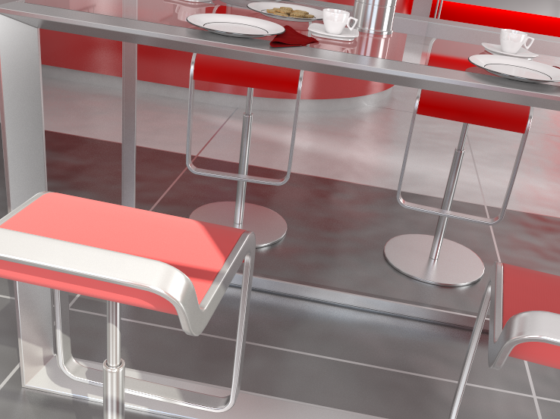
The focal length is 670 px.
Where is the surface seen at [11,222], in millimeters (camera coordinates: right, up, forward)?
(-445, -22, 1135)

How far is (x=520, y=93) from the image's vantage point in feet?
4.26

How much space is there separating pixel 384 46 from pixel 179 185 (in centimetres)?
180

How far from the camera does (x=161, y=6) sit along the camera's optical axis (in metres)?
1.65

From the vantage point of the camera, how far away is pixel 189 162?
2.57 metres

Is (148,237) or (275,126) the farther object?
(275,126)

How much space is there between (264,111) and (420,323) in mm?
2375

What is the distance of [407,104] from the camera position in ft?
16.2

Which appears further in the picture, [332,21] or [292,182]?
[292,182]

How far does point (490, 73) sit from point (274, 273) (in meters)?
1.32

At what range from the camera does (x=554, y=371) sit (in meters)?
2.15

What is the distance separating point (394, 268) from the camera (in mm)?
2666

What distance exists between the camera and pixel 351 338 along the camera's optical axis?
220 centimetres

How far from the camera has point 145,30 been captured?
4.53 ft

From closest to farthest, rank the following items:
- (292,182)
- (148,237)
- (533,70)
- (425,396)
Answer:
(148,237) → (533,70) → (425,396) → (292,182)

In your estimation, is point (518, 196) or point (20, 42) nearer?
point (20, 42)

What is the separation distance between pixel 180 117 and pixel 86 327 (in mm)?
2162

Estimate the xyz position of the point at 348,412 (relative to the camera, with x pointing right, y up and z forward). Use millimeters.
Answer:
(186, -552, 1804)

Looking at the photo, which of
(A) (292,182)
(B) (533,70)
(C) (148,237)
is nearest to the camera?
(C) (148,237)

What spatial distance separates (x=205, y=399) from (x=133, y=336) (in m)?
0.72

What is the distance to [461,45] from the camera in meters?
1.67

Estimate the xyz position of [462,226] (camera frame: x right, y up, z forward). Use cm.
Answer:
(85, -8, 311)

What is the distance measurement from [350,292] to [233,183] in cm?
107
